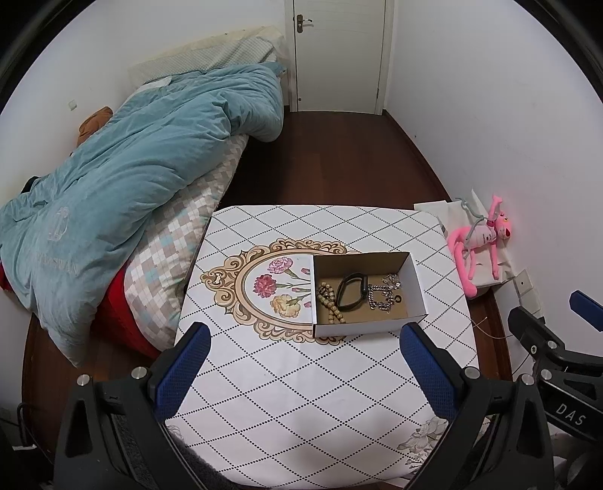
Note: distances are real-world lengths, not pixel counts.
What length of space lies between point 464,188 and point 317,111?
65.29 inches

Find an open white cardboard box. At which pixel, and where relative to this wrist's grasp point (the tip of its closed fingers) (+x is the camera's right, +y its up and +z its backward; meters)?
(417,281), offset (0.188, -0.007, -0.220)

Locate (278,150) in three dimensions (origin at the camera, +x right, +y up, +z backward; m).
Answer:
(-0.180, 0.746, -1.512)

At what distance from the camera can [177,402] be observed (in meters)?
0.07

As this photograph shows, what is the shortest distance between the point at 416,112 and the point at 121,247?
1.86 metres

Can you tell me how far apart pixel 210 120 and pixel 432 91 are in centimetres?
135.7

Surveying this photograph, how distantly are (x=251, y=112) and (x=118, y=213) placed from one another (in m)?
0.63

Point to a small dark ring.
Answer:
(398, 299)

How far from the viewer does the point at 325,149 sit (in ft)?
4.98

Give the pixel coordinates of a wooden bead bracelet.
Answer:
(330,302)

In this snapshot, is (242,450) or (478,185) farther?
(478,185)

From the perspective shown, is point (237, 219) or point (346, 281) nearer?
point (346, 281)

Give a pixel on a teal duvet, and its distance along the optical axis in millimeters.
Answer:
(124,181), 367 millimeters

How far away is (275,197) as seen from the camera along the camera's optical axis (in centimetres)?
122.3

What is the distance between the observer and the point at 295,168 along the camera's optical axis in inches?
54.39

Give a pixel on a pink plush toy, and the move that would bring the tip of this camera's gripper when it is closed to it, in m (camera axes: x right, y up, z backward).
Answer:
(479, 242), offset (0.696, 0.089, -0.589)

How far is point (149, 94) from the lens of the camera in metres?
1.10

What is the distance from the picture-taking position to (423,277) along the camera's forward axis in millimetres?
428

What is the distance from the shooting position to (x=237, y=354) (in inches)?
13.82

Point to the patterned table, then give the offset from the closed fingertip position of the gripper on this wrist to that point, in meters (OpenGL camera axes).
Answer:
[302,392], offset (-0.002, -0.178, -0.186)

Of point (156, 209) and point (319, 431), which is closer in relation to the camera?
point (319, 431)

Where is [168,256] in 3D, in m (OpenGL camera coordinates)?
(-0.294, 0.000, -0.441)

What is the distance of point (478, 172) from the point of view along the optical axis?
80.3 centimetres
